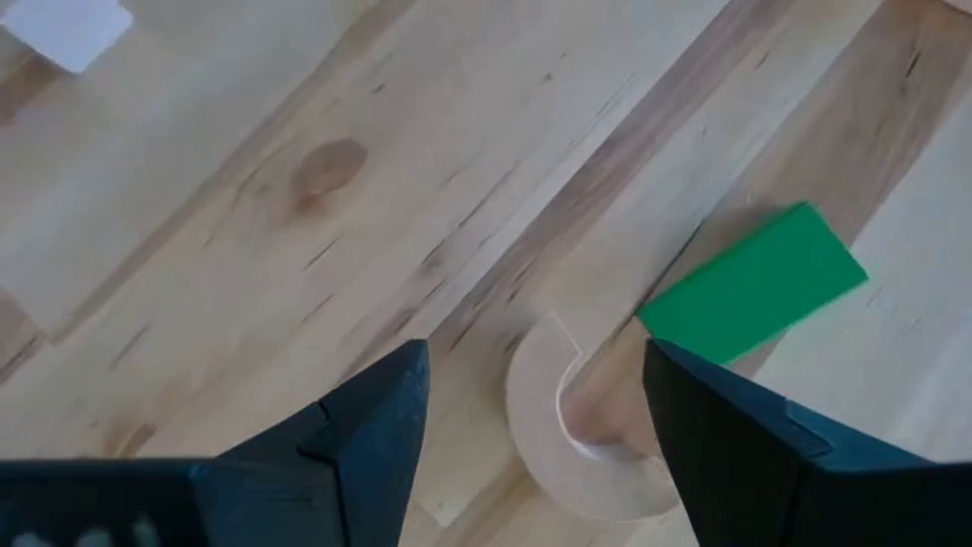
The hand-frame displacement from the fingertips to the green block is 8.0 cm to the right, 0.4 cm up and 4.8 cm forward.
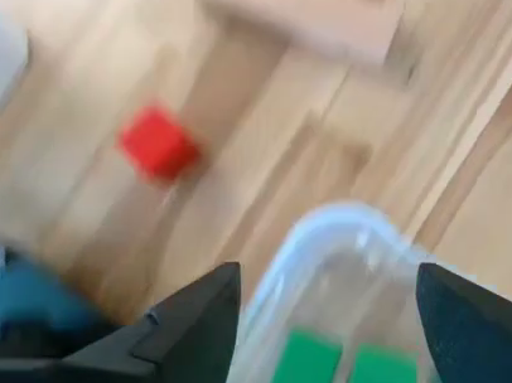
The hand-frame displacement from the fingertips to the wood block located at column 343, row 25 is 1.5 cm to the right, 7.6 cm up and 15.5 cm forward.
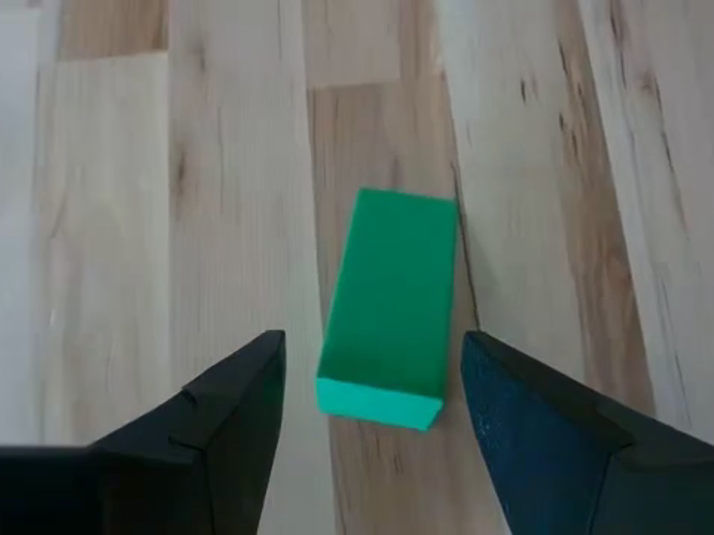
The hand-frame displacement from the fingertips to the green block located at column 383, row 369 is 0.0 cm to the right, 0.4 cm down and 0.1 cm forward.
